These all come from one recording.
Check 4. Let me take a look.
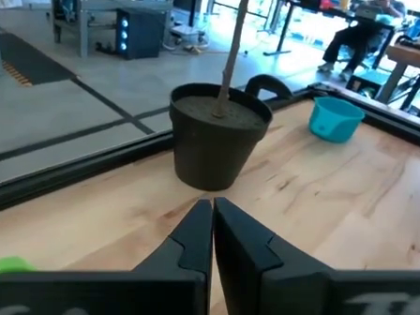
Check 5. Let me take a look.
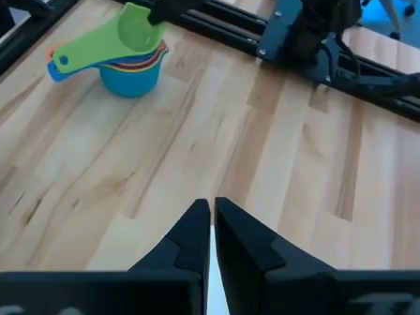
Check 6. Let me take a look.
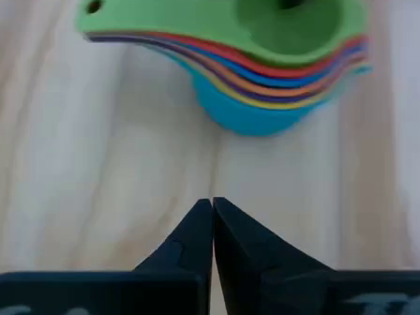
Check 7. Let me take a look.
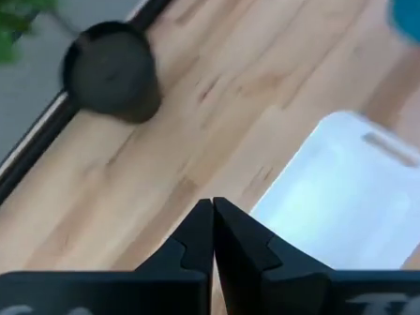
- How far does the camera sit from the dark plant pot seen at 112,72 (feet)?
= 1.2
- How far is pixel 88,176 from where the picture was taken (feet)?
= 1.4
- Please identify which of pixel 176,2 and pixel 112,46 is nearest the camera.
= pixel 112,46
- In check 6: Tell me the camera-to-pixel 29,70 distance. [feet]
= 0.7
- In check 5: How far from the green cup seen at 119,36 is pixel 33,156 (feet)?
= 0.6
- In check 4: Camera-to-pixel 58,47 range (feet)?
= 10.9
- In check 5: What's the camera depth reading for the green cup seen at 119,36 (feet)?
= 1.1
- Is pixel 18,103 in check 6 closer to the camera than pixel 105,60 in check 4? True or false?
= True
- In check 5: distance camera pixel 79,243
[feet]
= 1.0
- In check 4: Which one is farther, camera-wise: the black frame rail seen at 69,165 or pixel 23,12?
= pixel 23,12
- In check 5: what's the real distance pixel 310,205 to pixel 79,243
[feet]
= 0.9
